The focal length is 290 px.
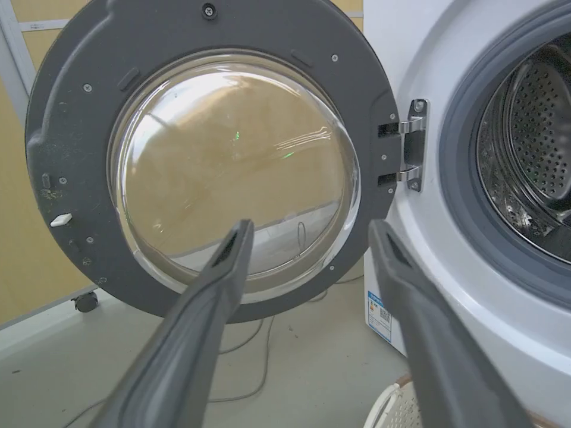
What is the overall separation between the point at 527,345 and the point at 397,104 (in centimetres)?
38.3

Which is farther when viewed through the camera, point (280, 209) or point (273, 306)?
point (273, 306)

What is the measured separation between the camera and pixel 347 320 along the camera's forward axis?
2.499 feet

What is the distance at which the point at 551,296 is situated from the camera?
1.090 feet

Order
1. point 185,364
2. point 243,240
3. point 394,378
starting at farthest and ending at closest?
point 394,378, point 243,240, point 185,364

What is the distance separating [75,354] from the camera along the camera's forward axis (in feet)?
2.55

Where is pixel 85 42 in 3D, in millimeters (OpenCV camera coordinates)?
(-196, -168, 289)

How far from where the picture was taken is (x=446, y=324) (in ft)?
0.21

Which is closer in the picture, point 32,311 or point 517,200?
point 517,200

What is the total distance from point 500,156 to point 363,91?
0.49 metres

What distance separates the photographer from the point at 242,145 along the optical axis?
0.34 meters

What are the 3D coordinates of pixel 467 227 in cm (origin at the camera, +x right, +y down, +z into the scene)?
(26.4, 1.9, 40.3)

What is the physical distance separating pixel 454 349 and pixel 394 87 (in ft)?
1.41

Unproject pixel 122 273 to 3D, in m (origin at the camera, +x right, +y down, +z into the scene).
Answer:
(-0.211, 0.077, 0.390)

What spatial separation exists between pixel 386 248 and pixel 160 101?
0.31 metres

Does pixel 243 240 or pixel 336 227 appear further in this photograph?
pixel 336 227

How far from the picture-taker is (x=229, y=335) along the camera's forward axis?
0.77 meters

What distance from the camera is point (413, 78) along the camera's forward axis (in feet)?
1.30

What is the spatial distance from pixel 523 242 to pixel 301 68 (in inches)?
15.33

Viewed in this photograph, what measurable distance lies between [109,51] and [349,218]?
32.5 centimetres

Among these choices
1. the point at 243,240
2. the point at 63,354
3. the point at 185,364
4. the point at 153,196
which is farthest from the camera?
the point at 63,354

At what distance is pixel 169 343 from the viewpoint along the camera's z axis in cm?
6.6

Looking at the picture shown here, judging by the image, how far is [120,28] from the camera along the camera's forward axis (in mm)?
289
